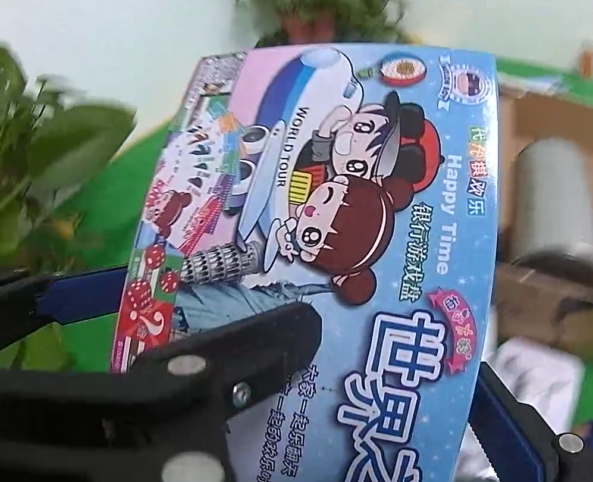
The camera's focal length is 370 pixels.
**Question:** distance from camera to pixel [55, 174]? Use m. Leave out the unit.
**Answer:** 0.323

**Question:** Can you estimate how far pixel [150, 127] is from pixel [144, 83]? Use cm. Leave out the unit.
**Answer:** 11.8

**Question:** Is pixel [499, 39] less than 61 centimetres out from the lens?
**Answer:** no

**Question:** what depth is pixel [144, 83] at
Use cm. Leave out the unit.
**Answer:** 82.0

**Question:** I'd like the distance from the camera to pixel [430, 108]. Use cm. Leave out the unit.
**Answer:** 11.4

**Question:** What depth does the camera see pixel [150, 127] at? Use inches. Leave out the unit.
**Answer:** 34.6

